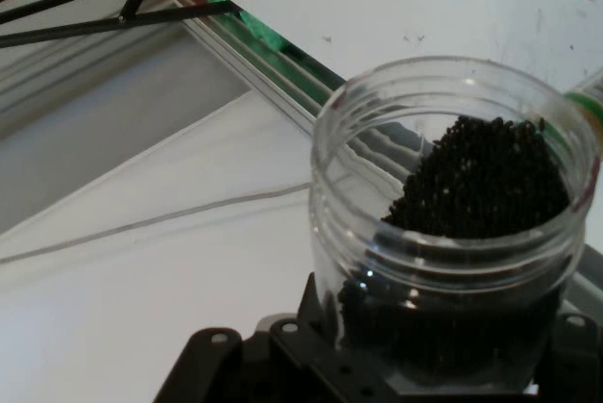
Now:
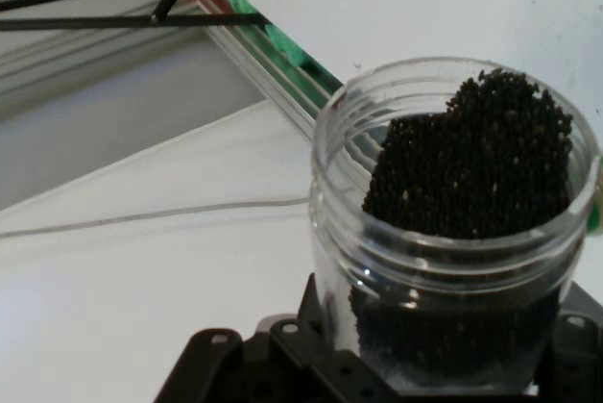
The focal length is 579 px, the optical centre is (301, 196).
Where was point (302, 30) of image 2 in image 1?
[270, 12]
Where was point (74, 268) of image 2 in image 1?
[74, 285]
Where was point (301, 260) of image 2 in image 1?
[301, 250]
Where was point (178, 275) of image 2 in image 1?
[177, 280]
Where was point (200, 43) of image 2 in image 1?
[181, 40]
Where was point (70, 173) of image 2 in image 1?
[62, 189]
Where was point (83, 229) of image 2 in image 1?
[79, 244]
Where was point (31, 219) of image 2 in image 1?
[28, 241]
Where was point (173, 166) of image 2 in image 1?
[164, 170]
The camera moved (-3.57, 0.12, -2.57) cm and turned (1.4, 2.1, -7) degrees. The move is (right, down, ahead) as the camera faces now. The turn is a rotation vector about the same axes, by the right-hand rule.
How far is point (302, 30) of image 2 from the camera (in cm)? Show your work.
Match in image 1: (270, 12)
Lens distortion: small
Corrected for the turn = (270, 12) rotated by (-1.4, -2.1, 7) degrees = (271, 23)
Shift in x = 271 − 302 = -31 px
Pixels from centre = 271 − 301 = -30 px
Depth = (focal length × move right − pixels from centre × move ahead) ÷ shift = (579 × (-3.57) − (-30) × (-2.57)) ÷ (-31) = (-2067.03 − 77.1) ÷ (-31) = -2144.13 ÷ (-31) = 69.2 cm
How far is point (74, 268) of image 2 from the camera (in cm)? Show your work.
Match in image 1: (74, 285)
Lens distortion: small
Corrected for the turn = (74, 285) rotated by (-1.4, -2.1, 7) degrees = (38, 271)
Shift in x = 38 − 74 = -36 px
Pixels from centre = 38 − 301 = -263 px
Depth = (focal length × move right − pixels from centre × move ahead) ÷ shift = (579 × (-3.57) − (-263) × (-2.57)) ÷ (-36) = (-2067.03 − 675.91) ÷ (-36) = -2742.94 ÷ (-36) = 76.2 cm
